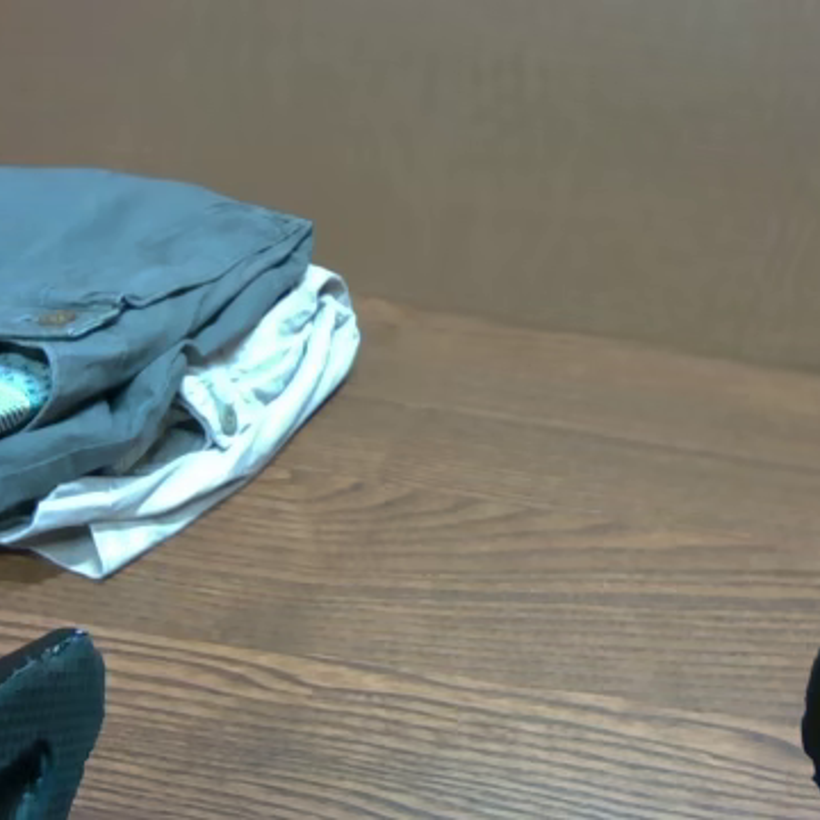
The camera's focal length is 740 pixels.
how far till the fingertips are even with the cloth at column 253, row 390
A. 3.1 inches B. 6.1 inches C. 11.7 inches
C

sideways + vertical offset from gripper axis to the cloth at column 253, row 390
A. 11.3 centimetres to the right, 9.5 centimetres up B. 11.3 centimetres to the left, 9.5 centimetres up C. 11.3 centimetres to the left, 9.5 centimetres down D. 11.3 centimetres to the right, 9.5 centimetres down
C

